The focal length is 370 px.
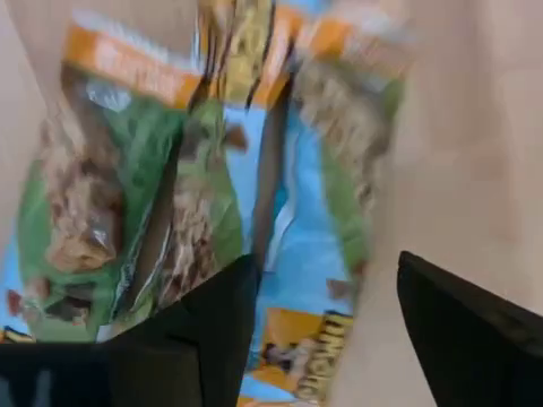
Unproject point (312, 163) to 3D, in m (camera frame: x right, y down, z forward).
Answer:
(0.012, -0.011, 0.102)

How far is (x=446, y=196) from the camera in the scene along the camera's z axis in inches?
4.93

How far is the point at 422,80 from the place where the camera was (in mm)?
119

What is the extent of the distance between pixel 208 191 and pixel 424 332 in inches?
2.64

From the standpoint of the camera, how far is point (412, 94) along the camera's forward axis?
0.12 metres

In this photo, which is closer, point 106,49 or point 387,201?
point 106,49

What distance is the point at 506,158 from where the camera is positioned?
125 millimetres

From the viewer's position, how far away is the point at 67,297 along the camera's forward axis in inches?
4.23

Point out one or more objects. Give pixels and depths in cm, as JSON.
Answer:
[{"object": "bars", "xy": [110, 192], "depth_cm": 10.5}]

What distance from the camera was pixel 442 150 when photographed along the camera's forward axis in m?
0.12

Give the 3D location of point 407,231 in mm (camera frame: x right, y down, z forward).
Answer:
(48, 10, 126)

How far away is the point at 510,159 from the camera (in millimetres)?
125

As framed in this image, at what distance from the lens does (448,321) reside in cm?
7.5

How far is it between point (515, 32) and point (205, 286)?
0.421 feet

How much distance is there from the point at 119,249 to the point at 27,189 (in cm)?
3.1

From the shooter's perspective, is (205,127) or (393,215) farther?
(393,215)

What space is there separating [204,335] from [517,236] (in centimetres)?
12.2
